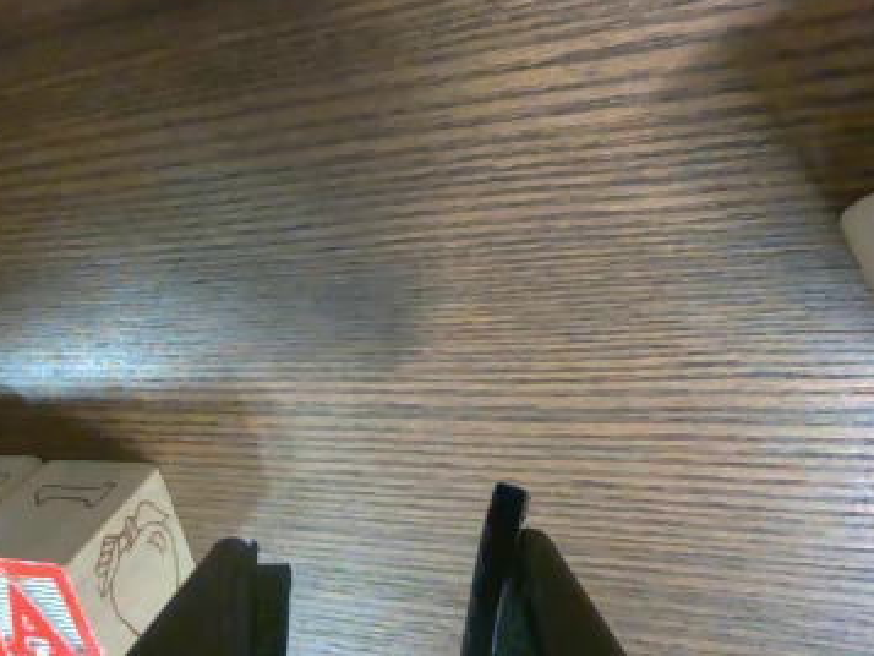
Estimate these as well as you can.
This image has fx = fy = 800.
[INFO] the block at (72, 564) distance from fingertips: 6.2cm.
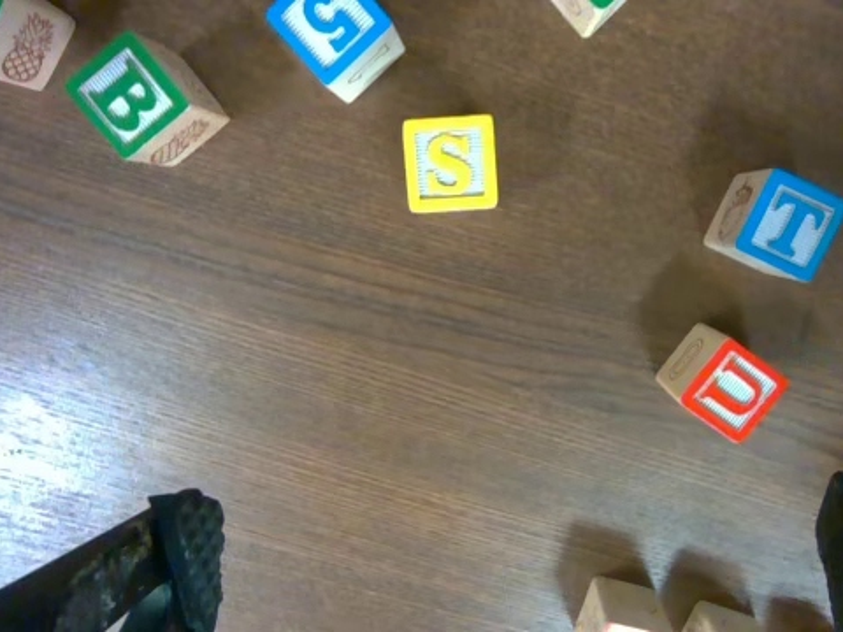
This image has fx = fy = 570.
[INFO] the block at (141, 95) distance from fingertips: 18.2cm.
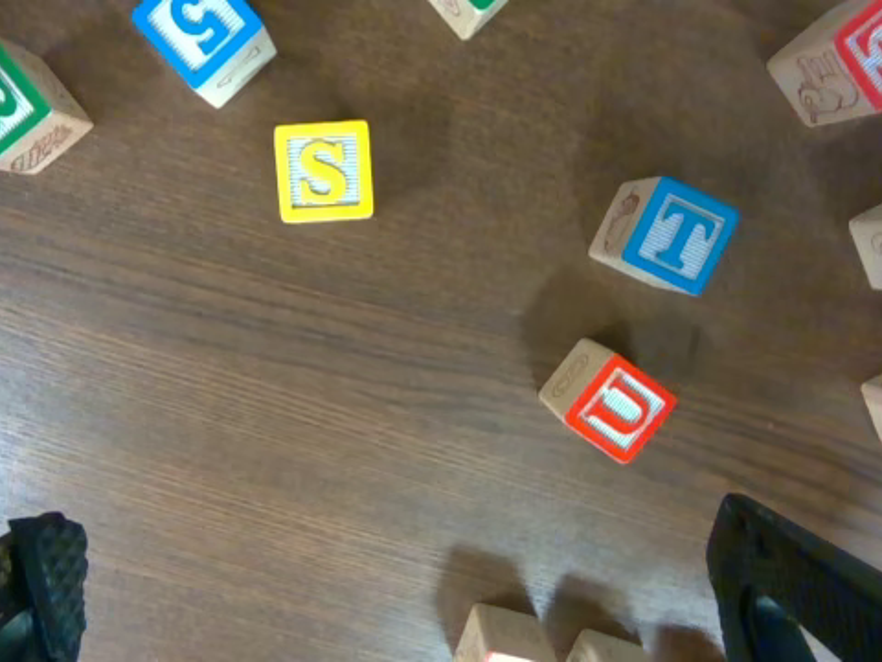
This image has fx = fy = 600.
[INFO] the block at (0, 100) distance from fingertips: 18.3cm.
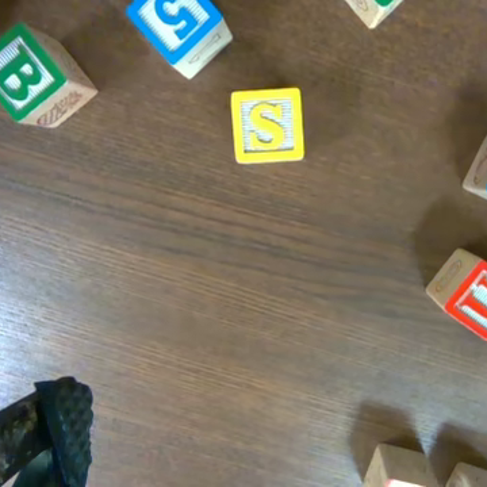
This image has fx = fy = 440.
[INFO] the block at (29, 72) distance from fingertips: 18.3cm.
